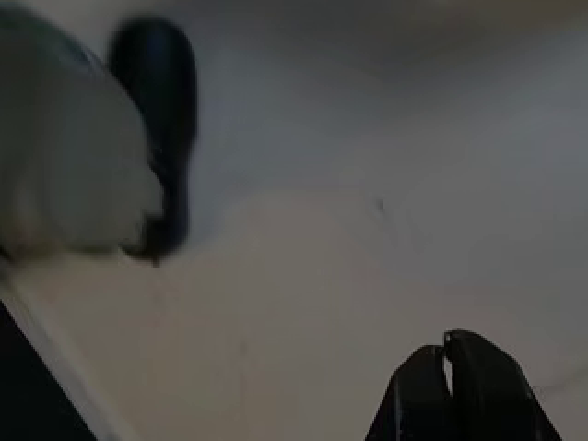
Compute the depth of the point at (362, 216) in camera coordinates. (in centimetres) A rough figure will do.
Maybe 65 cm.
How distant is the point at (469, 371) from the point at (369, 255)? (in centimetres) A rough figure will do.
roughly 58 cm
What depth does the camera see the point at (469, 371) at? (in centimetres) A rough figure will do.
About 9 cm.
